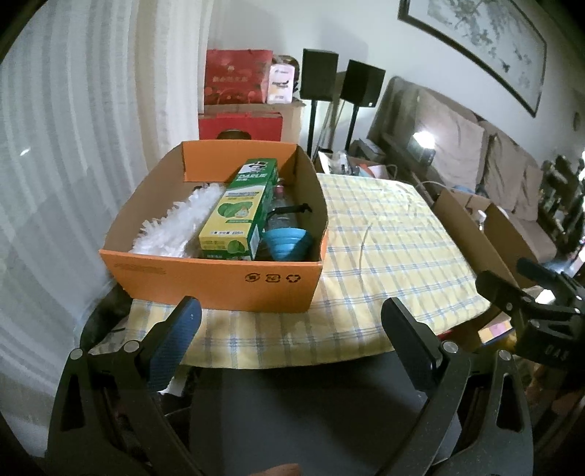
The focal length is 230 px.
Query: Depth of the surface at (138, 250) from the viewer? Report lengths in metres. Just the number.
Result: 0.222
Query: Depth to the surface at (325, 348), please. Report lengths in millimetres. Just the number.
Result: 231
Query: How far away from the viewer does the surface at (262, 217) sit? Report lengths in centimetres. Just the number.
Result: 28.9
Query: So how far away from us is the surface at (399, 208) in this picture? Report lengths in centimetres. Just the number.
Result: 46.4
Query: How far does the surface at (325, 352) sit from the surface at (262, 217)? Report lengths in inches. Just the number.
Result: 7.2
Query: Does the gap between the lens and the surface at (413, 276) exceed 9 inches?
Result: Yes.
